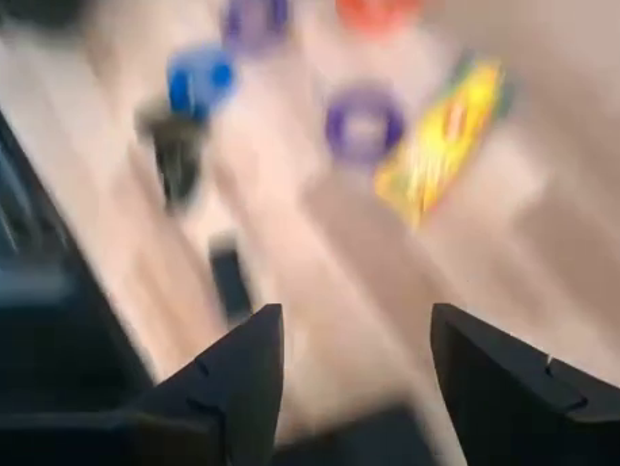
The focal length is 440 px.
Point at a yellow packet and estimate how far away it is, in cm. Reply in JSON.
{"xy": [440, 136], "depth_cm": 26.6}
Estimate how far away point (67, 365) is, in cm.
38.7
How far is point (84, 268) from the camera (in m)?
0.379
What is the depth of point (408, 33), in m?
0.287
